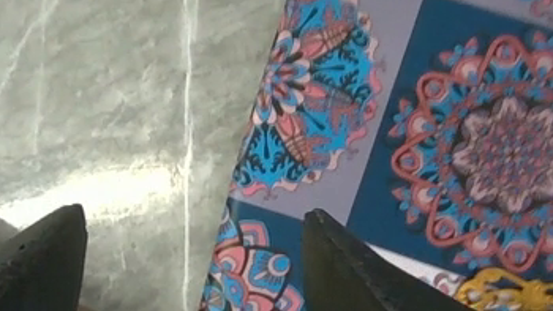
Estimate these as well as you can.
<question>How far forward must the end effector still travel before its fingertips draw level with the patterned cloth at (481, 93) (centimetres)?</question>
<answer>roughly 11.6 cm</answer>
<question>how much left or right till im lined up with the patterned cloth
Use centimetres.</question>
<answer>right: 12.5 cm</answer>
